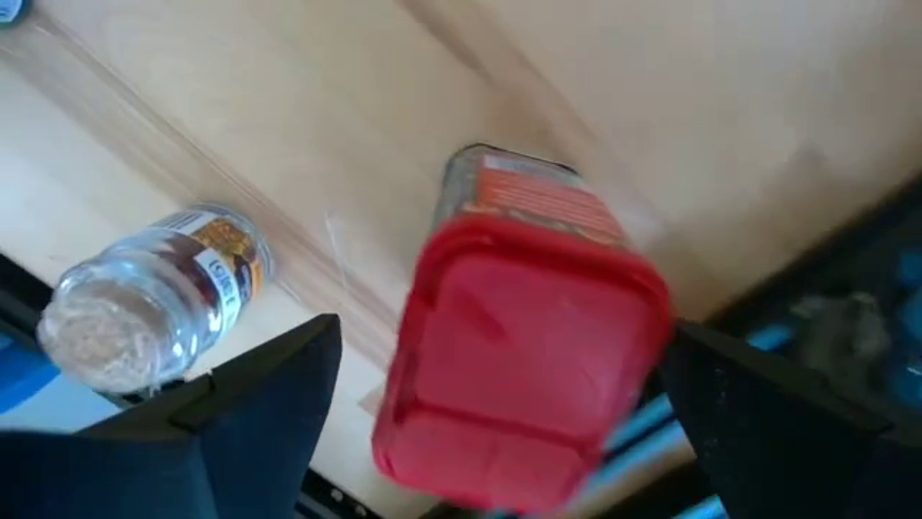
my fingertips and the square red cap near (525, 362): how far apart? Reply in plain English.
The distance from the fingertips to the square red cap near (525, 362) is 2.2 centimeters.
